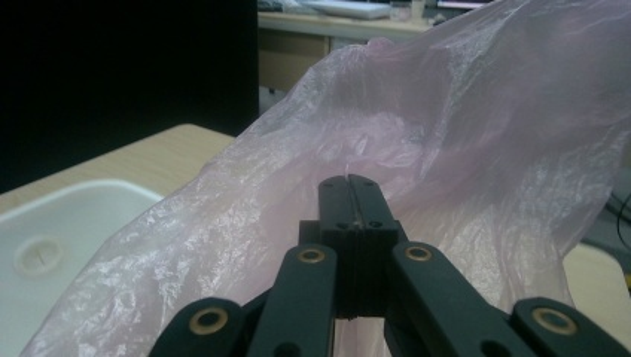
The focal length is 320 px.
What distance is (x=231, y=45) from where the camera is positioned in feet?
4.331

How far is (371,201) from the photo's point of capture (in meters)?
0.100

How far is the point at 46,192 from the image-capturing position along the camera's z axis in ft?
1.628

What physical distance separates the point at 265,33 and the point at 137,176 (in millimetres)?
1532

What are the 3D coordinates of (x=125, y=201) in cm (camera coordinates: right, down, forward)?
(-14.7, 1.8, 25.0)

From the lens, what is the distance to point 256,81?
1.522 meters

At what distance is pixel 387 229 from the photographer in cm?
8.2

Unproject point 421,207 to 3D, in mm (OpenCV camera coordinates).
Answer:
(58, 16, 176)

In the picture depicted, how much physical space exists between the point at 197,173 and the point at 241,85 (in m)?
0.983

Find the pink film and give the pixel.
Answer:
(460, 127)

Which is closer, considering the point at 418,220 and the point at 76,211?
the point at 418,220

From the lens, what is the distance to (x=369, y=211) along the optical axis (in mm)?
91

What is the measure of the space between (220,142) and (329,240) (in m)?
0.620

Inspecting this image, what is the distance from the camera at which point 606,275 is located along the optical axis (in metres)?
0.388

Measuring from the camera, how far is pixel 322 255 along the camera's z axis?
0.073 metres

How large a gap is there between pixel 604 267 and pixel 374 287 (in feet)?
1.562

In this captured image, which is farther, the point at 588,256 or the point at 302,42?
the point at 302,42

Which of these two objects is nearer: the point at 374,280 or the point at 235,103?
the point at 374,280
